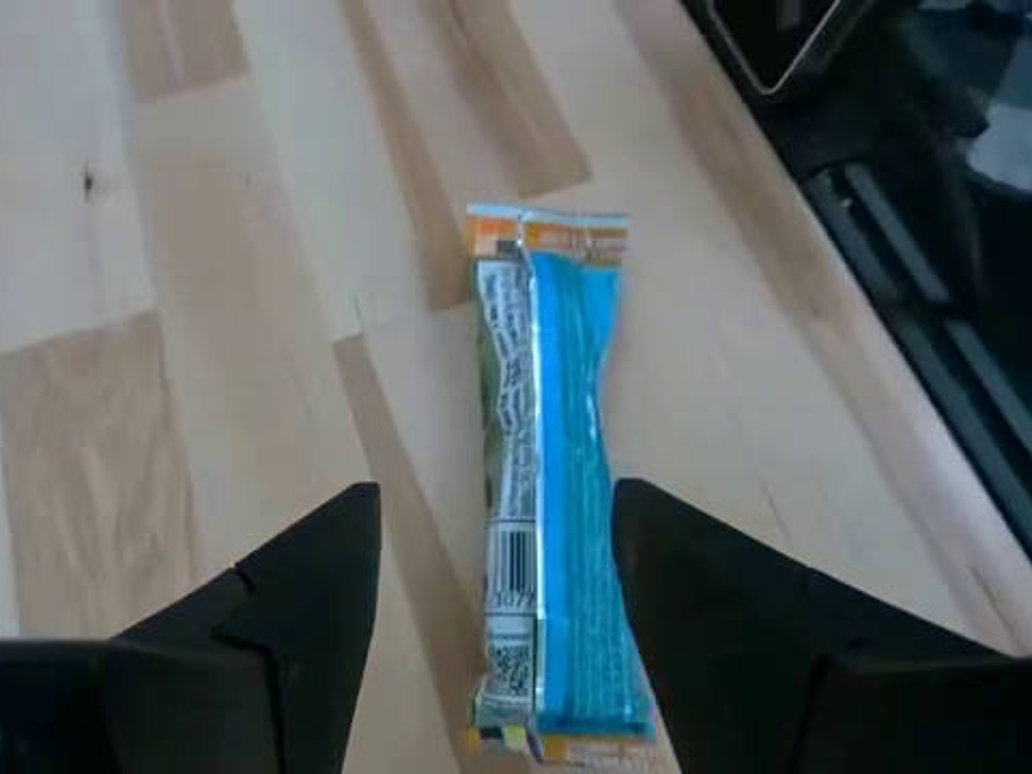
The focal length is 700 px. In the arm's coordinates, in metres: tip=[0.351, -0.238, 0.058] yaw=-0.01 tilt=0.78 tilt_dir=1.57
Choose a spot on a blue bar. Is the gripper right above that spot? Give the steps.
Blue bar: at (557, 486)
Spot straight below the gripper: (487, 565)
Gap right in the image: about 0.016 m
Gap up in the image: about 0.016 m
Image right, in the arm's axes = (cos(yaw), sin(yaw)) = (cos(-0.01), sin(-0.01)) = (1.000, -0.010)
Image up, in the arm's axes = (-sin(yaw), cos(yaw)) = (0.010, 1.000)
Move = gap right * image right + gap up * image up = 0.016 * (1.000, -0.010) + 0.016 * (0.010, 1.000) = (0.016, 0.016) m
Goal = tip + move = (0.351, -0.238) + (0.016, 0.016) = (0.367, -0.222) m
Distance to move = sqrt(0.016^2 + 0.016^2) = 0.023 m
Lined up (within 0.02 m)? 0.023 >= 0.02, so no
